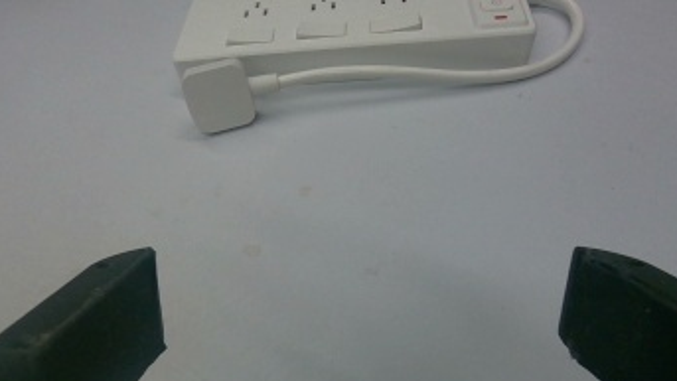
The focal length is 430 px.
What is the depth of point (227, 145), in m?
0.25
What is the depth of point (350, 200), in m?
0.21
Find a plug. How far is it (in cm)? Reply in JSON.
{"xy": [220, 95], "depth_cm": 23.7}
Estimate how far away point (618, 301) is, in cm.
7.8
